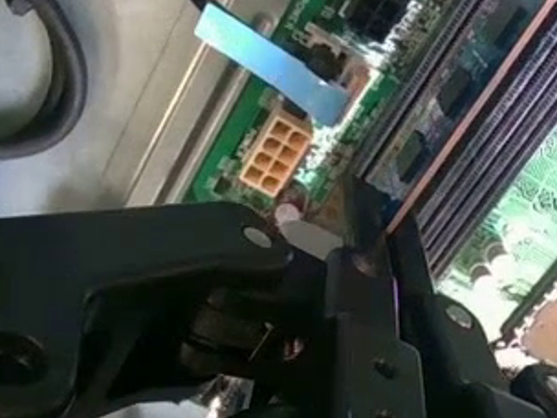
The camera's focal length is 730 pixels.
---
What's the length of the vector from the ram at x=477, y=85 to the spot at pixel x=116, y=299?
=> 10.7cm
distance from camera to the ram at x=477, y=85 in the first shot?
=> 16.5cm
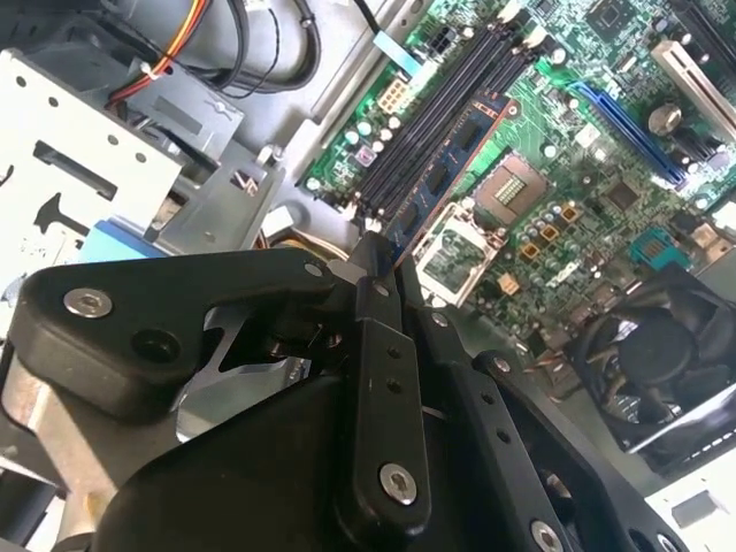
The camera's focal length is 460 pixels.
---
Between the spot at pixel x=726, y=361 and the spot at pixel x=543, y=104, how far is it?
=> 18.0cm
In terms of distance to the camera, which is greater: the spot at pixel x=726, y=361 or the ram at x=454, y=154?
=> the spot at pixel x=726, y=361
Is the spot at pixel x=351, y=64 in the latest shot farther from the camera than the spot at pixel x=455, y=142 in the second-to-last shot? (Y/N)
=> Y
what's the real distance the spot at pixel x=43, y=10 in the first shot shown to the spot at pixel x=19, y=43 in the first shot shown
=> 1.9cm
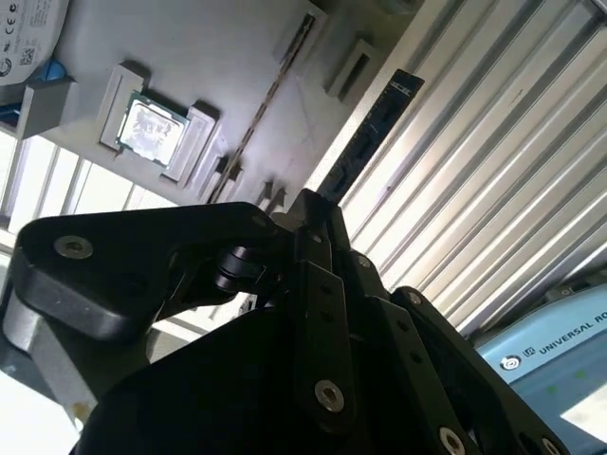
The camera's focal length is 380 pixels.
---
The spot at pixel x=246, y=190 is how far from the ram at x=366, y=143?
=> 14.0cm
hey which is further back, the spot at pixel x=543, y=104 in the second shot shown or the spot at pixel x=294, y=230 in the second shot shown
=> the spot at pixel x=294, y=230 in the second shot shown
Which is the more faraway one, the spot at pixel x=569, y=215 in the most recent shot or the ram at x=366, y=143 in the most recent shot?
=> the spot at pixel x=569, y=215 in the most recent shot
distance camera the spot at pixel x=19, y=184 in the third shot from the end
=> 20.3cm
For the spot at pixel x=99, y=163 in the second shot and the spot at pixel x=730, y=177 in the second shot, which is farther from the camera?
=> the spot at pixel x=730, y=177 in the second shot
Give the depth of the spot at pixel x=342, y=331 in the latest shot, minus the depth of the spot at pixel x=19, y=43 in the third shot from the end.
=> -10.8cm
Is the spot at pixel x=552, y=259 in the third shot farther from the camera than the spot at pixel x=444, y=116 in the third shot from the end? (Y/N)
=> Y
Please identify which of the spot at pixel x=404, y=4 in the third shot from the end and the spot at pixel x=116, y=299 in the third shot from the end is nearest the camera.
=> the spot at pixel x=116, y=299 in the third shot from the end
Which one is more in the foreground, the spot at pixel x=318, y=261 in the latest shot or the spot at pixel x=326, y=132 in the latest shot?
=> the spot at pixel x=318, y=261 in the latest shot
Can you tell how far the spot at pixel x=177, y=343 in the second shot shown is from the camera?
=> 7.1cm
